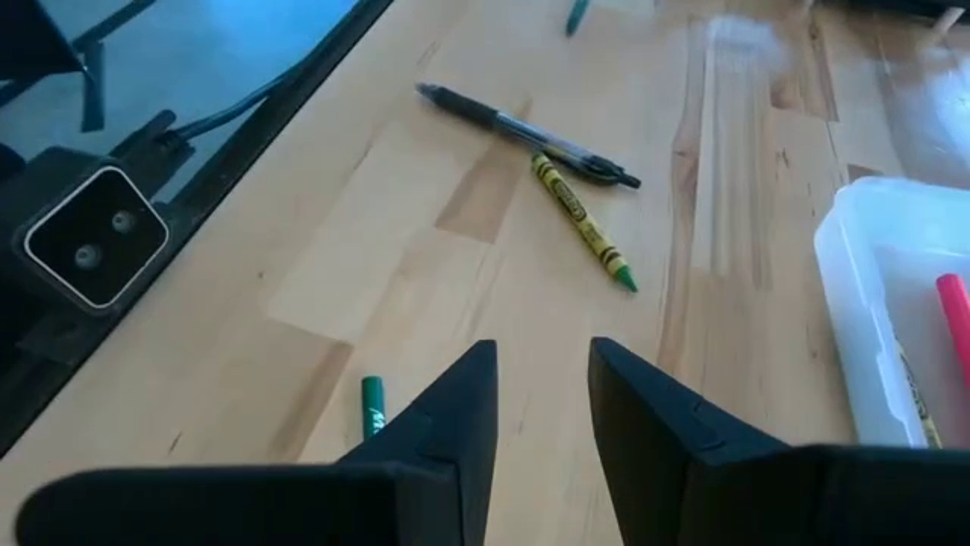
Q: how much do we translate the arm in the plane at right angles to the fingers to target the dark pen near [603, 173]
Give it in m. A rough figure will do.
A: Right: 0.05 m / up: 0.01 m
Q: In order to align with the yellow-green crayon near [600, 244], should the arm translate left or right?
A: Right
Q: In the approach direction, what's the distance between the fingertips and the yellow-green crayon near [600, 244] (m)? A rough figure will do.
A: 0.13 m
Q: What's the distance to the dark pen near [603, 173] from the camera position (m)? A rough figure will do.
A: 0.26 m
